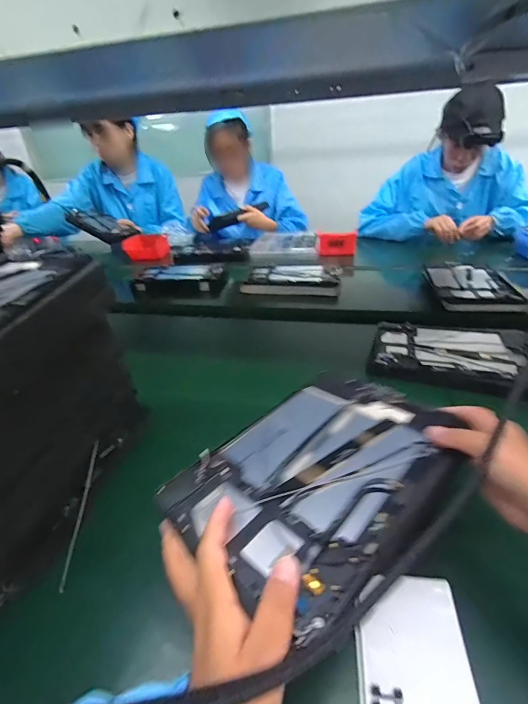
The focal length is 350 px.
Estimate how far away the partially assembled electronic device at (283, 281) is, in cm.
92.6
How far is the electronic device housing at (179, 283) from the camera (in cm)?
99.9
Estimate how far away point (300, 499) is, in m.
0.28
